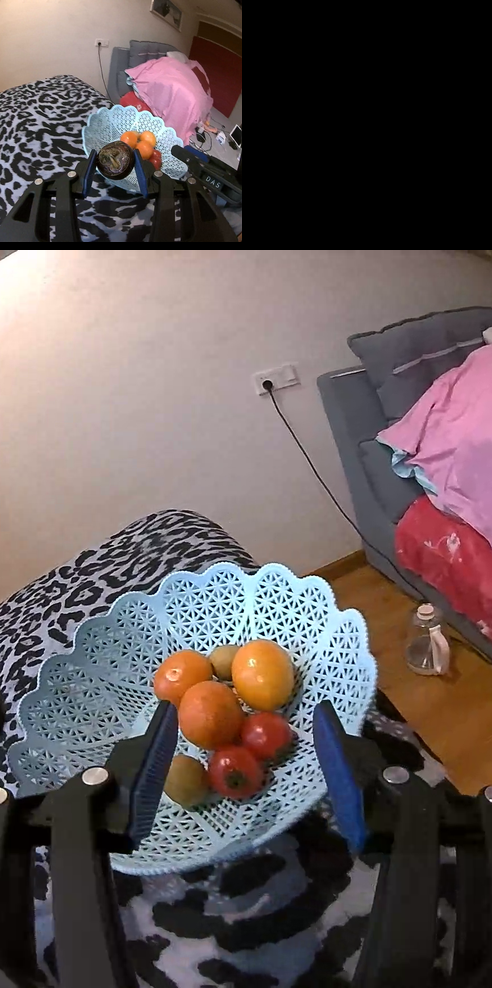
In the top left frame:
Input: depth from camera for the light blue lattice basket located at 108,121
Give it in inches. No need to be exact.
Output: ~11 in
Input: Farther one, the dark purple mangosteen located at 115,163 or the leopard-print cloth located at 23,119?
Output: The leopard-print cloth
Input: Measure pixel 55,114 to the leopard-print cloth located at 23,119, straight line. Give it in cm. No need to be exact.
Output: ~10 cm
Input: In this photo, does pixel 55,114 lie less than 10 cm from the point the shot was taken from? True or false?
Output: False
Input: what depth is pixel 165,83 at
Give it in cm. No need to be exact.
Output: ~95 cm
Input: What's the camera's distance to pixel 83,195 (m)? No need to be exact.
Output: ~0.06 m
